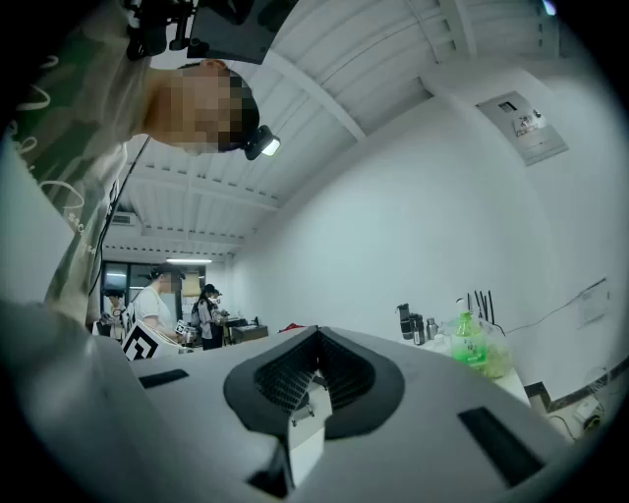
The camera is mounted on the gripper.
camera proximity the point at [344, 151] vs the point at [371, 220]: the point at [371, 220]
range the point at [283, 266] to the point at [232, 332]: 1.88 meters
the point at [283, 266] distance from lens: 2.24 meters
